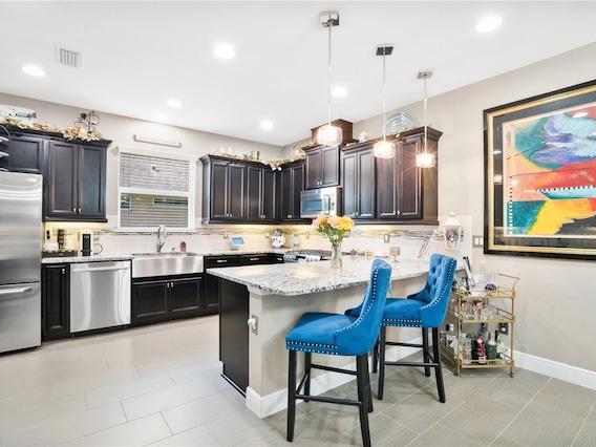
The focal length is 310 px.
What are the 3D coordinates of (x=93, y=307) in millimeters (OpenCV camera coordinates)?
(-2579, 1069, 4014)

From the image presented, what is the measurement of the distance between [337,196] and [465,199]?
175 cm

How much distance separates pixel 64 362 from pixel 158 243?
2123 mm

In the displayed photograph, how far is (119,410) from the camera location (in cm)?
234

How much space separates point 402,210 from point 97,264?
12.8ft

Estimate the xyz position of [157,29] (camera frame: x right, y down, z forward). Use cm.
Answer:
(-119, -164, 269)

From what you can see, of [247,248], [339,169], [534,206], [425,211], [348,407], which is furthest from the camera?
[247,248]

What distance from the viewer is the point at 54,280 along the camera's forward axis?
378 centimetres

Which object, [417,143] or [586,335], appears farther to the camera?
[417,143]

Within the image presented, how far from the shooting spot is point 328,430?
2.10 meters

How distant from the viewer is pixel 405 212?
12.6 feet

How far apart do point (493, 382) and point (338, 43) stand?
11.0 feet

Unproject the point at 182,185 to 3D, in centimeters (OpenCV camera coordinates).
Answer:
(-196, -65, 536)

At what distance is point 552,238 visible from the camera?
293 cm

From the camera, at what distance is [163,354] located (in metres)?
3.41

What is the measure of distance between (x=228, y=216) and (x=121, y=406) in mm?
3422

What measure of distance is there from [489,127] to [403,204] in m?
1.21

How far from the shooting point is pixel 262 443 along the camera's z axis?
198cm

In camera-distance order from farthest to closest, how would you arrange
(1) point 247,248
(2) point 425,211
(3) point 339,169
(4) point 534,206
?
(1) point 247,248 > (3) point 339,169 > (2) point 425,211 > (4) point 534,206

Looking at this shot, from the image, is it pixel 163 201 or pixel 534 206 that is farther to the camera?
pixel 163 201

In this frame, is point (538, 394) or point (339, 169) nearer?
point (538, 394)

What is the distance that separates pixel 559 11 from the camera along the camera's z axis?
2.35m

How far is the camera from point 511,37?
2.68 metres
